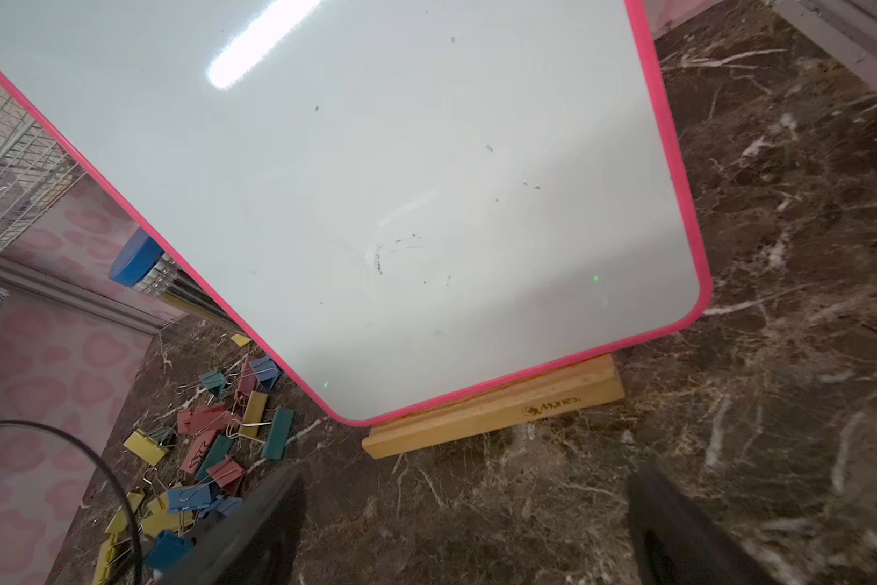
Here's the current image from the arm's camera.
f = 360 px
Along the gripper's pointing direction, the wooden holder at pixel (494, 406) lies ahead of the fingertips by 11 cm.
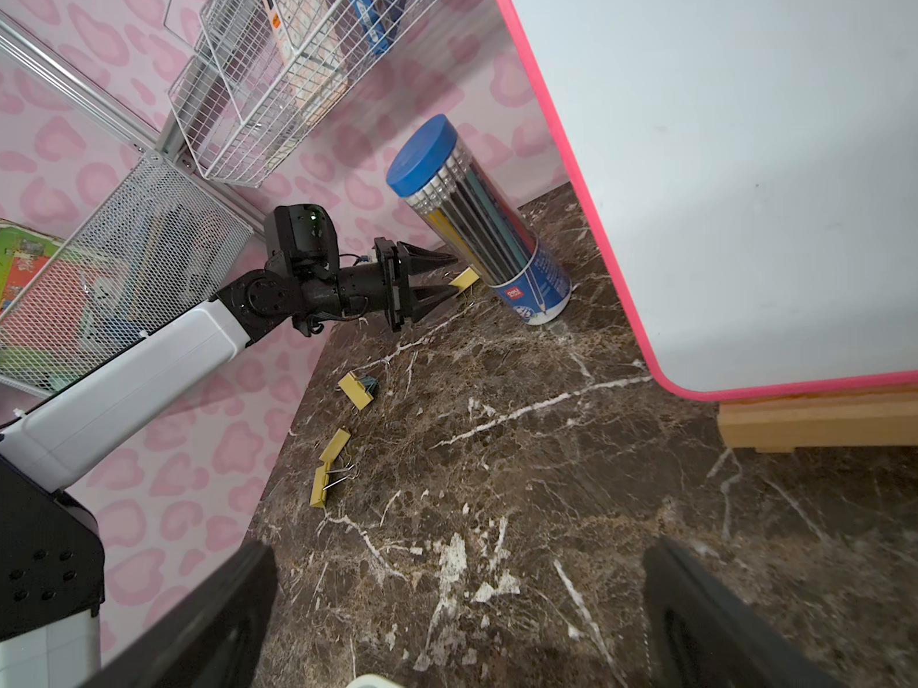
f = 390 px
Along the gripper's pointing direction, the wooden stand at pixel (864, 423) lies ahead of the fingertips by 8 cm.
